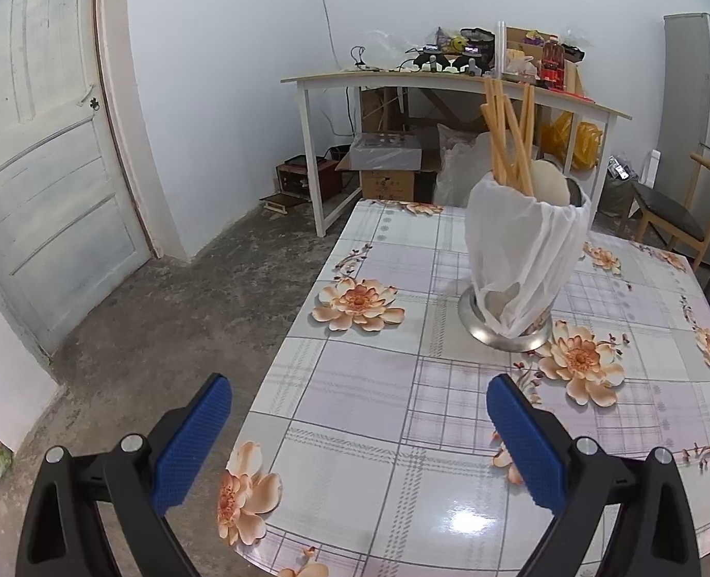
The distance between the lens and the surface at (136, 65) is 78.6 cm.
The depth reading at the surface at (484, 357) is 30.3 cm.
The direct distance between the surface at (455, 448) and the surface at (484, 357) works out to 10.8 cm.
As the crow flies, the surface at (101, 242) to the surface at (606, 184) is 278.3 cm.
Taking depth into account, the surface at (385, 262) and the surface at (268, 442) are 28.4 cm apart.
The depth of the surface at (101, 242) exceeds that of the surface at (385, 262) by 68.1 cm.
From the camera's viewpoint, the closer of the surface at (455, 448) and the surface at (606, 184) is the surface at (455, 448).
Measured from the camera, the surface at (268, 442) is 25.0 cm away.
